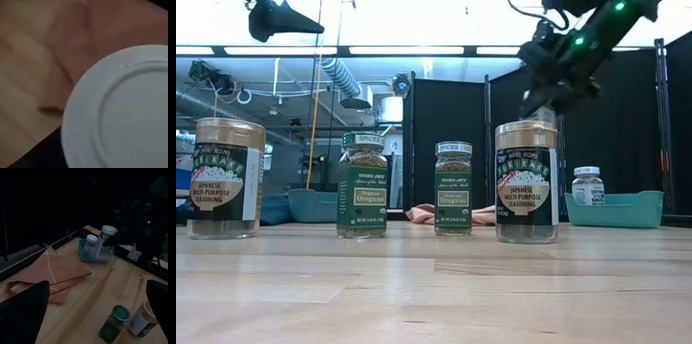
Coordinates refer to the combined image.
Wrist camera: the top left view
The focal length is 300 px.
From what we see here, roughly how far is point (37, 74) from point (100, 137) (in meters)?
0.297

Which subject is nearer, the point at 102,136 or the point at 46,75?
the point at 102,136

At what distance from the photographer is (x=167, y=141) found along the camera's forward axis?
61 millimetres

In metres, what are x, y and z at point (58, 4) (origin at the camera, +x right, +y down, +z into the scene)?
(-0.033, -0.106, 0.406)

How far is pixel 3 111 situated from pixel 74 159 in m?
0.285

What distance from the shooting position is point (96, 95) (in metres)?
0.069

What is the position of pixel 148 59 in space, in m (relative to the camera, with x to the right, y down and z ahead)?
(0.016, -0.006, 0.072)

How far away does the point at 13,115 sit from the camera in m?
0.333

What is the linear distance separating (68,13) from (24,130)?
147 millimetres

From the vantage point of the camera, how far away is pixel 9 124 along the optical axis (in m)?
0.328

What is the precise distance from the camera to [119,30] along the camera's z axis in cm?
33.6

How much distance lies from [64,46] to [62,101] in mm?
72

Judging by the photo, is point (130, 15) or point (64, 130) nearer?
point (64, 130)

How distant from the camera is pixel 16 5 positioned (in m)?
0.416

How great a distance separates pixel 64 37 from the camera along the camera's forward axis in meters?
0.352

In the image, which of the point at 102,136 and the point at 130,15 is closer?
the point at 102,136

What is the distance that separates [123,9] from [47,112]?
149mm

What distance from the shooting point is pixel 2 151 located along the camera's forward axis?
315 millimetres

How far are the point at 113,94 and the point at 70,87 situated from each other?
0.253 m

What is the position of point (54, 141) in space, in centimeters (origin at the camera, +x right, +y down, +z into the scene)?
(-0.8, 1.6, 8.6)

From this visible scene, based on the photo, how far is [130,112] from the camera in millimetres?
65
